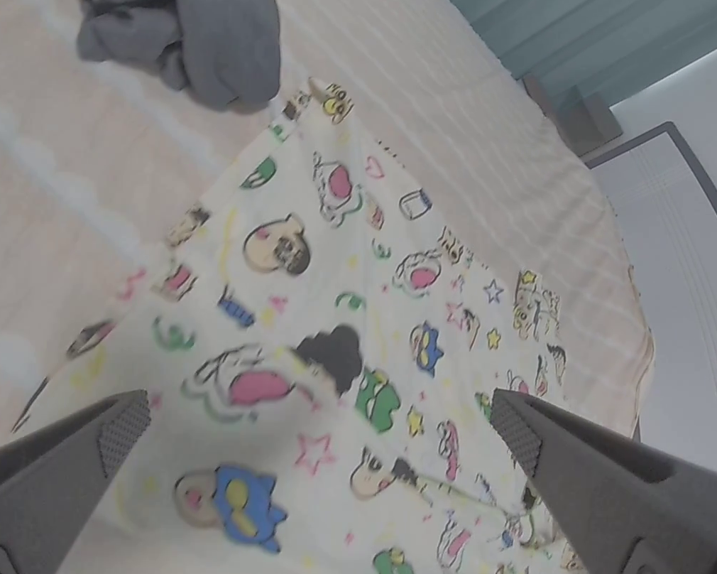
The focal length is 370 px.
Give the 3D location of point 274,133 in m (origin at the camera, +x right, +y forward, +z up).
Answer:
(-0.059, 0.242, 0.109)

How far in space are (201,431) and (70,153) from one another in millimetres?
155

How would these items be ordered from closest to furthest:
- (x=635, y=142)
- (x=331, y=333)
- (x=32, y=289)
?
(x=32, y=289)
(x=331, y=333)
(x=635, y=142)

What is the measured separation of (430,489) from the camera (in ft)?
0.831

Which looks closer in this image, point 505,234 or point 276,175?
point 276,175

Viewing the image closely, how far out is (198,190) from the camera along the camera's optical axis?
0.200 meters

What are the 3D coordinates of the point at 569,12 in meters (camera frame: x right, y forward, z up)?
(0.916, 1.149, 1.074)

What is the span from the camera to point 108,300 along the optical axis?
15.2cm

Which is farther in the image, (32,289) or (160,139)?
(160,139)

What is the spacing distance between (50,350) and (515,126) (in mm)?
982

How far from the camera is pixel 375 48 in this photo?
1.411 feet

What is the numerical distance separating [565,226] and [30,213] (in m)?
0.880

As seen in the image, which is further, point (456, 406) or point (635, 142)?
point (635, 142)

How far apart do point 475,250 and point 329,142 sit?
24.3 centimetres

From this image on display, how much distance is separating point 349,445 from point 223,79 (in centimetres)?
23.9

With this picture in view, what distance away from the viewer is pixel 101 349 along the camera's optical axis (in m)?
0.134

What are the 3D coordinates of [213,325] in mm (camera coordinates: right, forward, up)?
(-71, 174, -20)

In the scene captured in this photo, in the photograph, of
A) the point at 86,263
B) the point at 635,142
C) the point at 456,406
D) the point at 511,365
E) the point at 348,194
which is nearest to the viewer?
the point at 86,263

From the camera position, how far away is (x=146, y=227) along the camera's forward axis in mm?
173

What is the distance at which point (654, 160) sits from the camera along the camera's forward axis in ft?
3.802

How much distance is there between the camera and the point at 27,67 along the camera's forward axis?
5.17 inches

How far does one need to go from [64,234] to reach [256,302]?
0.105 meters

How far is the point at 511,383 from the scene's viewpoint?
407mm
